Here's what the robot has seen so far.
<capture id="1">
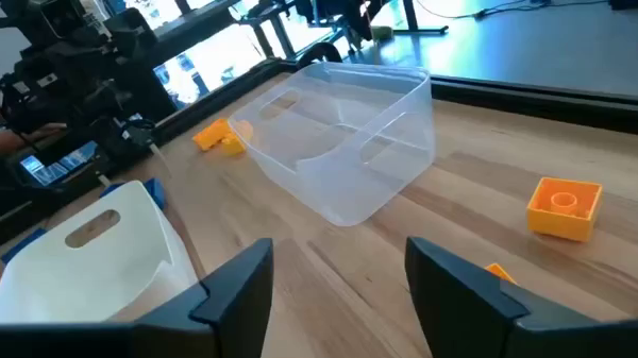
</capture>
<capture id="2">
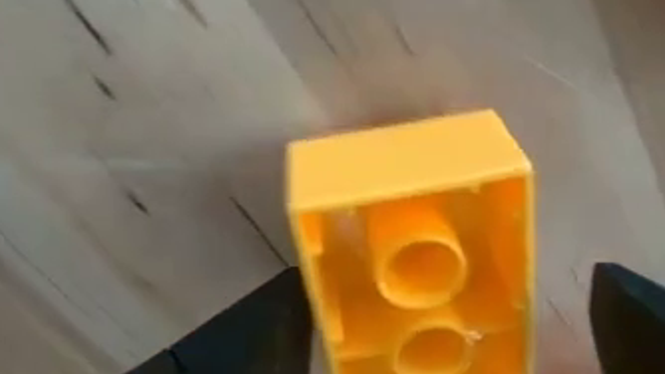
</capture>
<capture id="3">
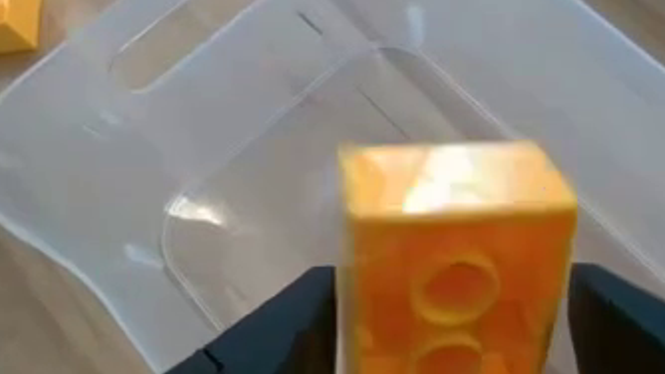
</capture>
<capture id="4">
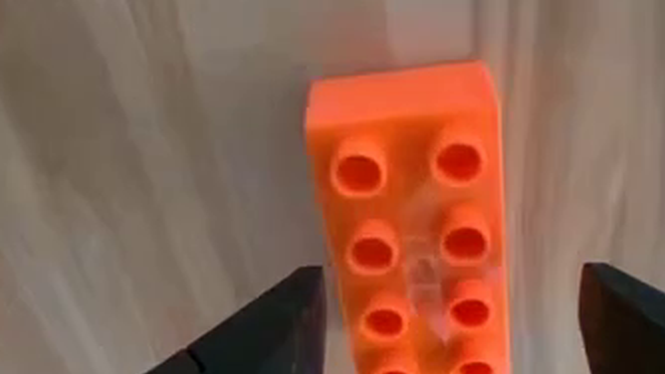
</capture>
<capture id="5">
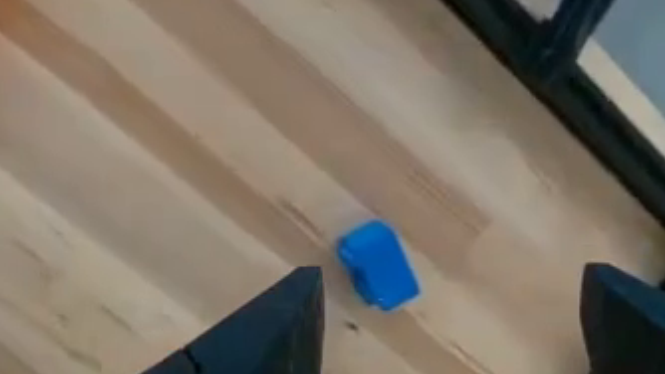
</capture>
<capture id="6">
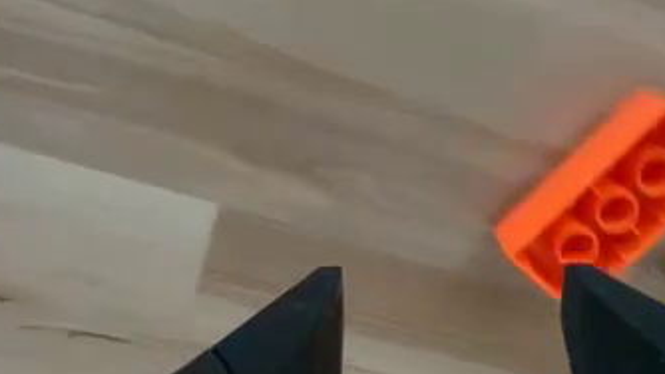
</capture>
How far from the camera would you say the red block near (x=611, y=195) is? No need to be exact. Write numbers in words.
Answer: Seven inches.
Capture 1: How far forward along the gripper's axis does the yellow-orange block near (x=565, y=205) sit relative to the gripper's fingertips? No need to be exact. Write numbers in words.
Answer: Four inches.
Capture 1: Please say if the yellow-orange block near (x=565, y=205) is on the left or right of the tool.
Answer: Right.
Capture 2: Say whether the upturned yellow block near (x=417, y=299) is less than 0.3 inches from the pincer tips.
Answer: No.
